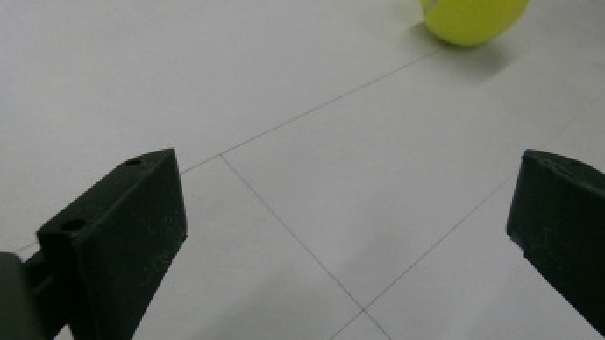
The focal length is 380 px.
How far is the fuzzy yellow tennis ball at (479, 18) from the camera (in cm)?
22.5
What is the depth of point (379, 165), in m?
0.17
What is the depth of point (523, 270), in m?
0.15
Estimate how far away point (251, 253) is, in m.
0.14
